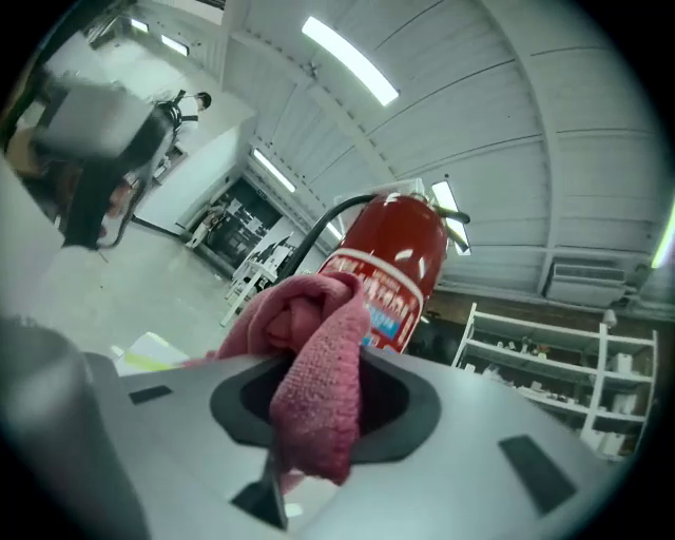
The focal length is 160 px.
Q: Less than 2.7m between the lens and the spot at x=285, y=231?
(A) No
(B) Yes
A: (A) No
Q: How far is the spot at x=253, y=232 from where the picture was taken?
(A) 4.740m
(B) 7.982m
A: (A) 4.740m
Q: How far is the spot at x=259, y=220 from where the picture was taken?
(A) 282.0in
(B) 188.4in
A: (B) 188.4in
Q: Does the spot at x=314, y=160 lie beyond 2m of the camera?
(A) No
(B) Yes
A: (B) Yes
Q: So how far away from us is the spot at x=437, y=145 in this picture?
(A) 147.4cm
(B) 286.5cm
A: (A) 147.4cm
